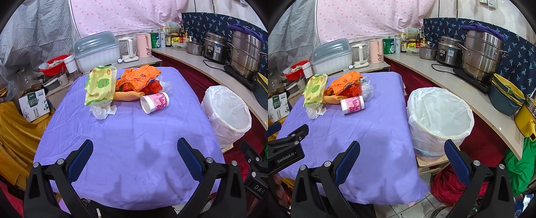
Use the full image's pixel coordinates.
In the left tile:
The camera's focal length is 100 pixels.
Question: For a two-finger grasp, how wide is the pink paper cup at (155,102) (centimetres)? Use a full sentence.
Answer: Side to side, the width of the pink paper cup at (155,102) is about 5.6 cm.

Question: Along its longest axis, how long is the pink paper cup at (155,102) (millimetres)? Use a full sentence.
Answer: At full length, the pink paper cup at (155,102) measures close to 101 mm.

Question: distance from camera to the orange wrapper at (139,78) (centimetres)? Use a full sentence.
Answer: In camera coordinates, the orange wrapper at (139,78) has a depth of 34.4 cm.

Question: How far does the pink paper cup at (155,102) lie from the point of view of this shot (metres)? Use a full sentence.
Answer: The camera is separated from the pink paper cup at (155,102) by 0.317 m.

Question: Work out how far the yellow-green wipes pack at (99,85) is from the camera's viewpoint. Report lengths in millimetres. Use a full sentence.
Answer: The range from the camera to the yellow-green wipes pack at (99,85) is 328 mm.

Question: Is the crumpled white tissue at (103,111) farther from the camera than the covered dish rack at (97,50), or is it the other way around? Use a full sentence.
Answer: Of the crumpled white tissue at (103,111) and the covered dish rack at (97,50), the one sitting further away is the covered dish rack.

